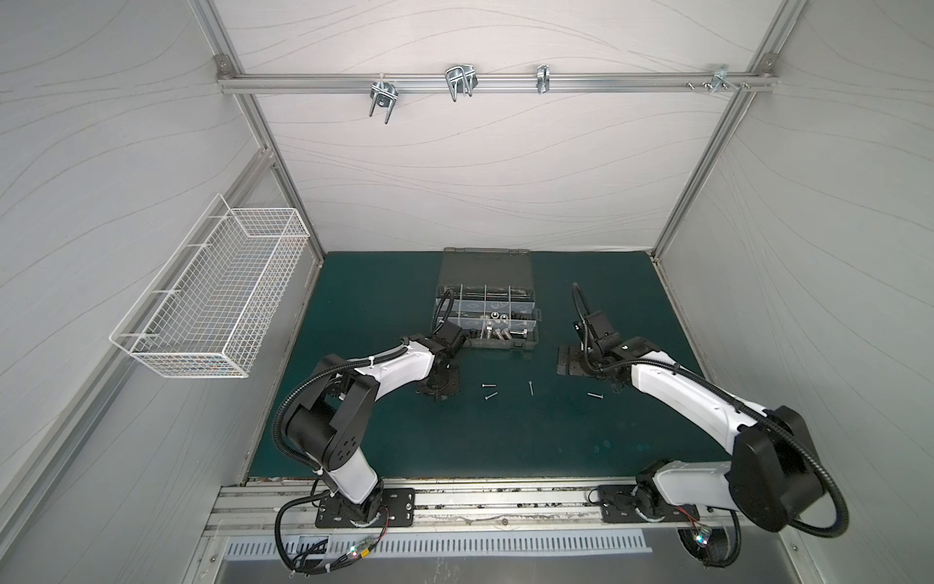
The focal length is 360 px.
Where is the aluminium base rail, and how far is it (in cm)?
(564, 509), 75.8 cm
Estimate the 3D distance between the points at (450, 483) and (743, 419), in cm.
59.3
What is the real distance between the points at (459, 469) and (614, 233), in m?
0.894
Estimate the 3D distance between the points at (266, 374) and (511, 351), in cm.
66.5
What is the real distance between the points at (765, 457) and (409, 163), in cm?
96.5
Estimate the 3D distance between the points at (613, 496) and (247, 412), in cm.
86.9
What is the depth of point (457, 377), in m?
0.840
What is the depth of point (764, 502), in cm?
43.1
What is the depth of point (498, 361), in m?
1.001
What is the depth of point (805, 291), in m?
0.724
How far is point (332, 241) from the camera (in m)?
1.236
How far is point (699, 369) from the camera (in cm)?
97.1
